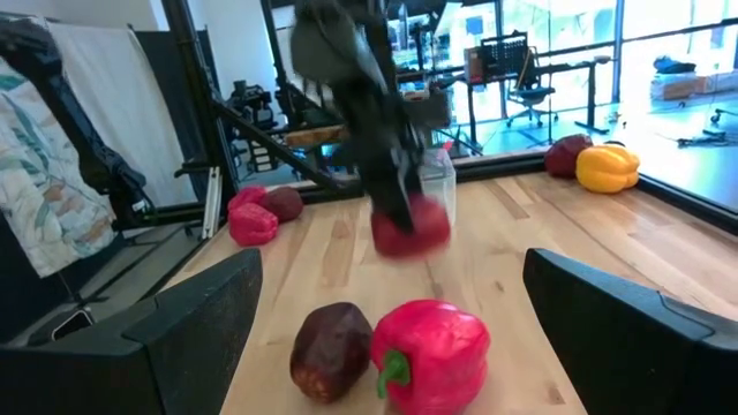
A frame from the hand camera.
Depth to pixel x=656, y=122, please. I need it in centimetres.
359.9 cm
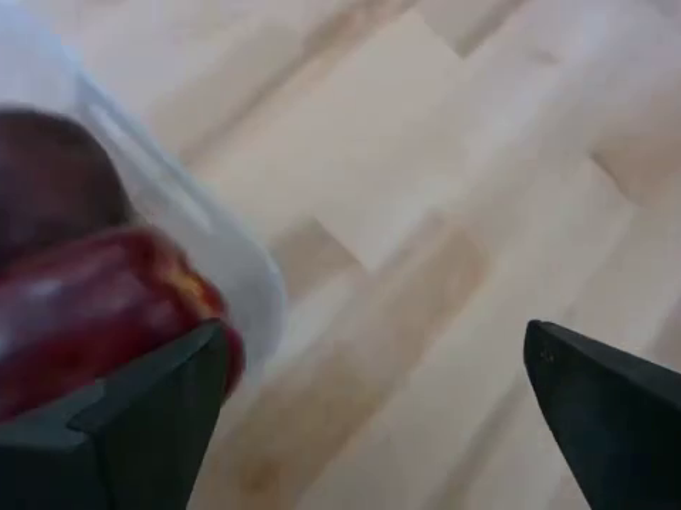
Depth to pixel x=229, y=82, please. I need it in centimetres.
22.9 cm
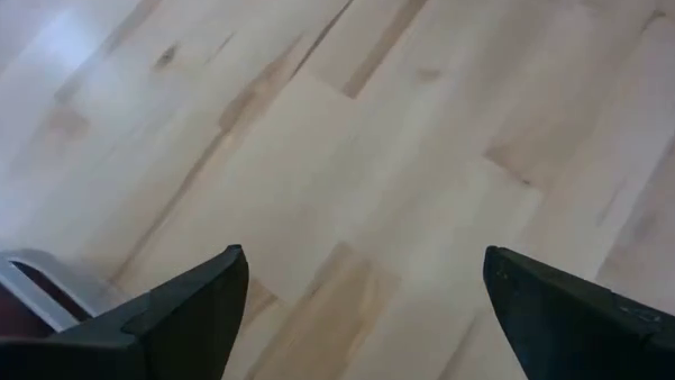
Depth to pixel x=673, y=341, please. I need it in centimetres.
5.5 cm
